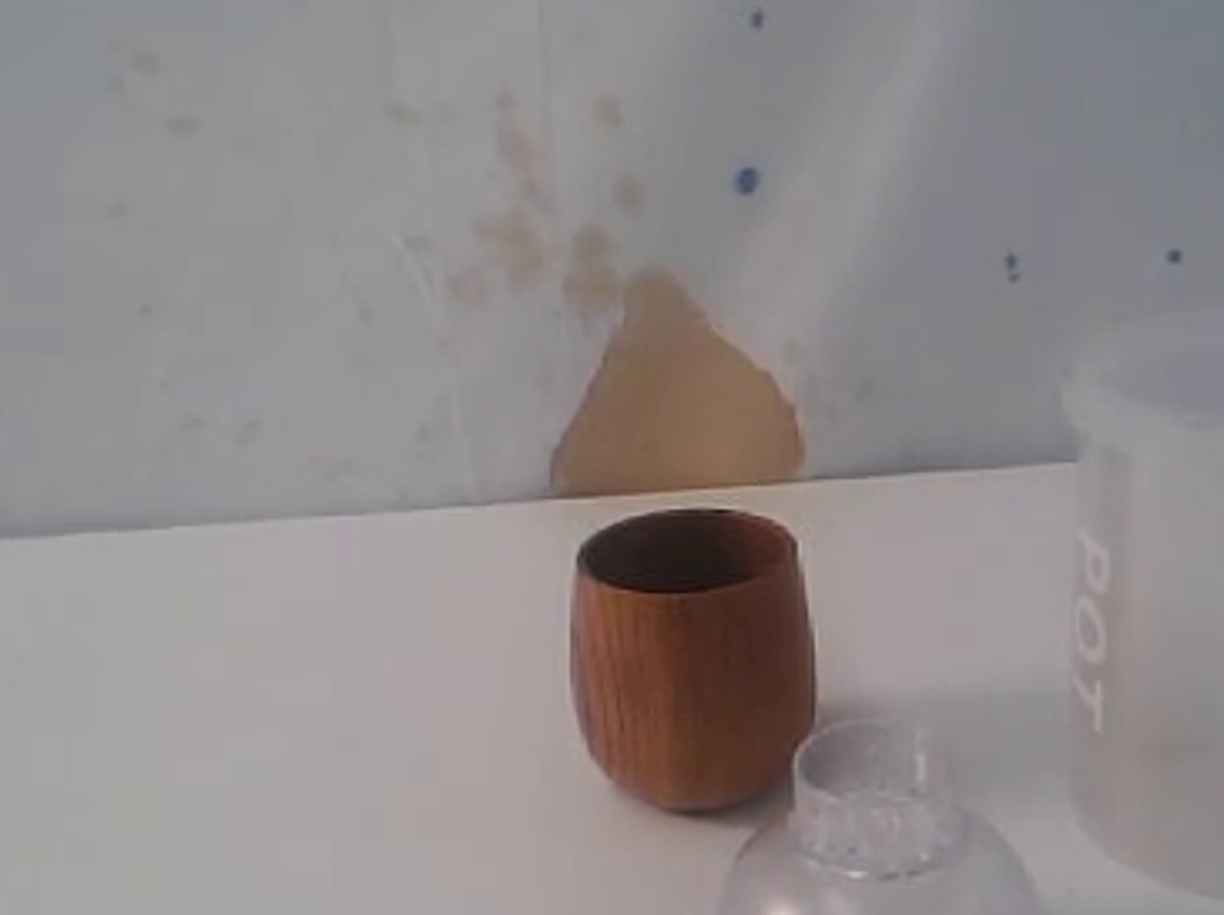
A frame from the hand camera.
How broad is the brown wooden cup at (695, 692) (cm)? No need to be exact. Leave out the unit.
7

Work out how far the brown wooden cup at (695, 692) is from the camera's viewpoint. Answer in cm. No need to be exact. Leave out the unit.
47

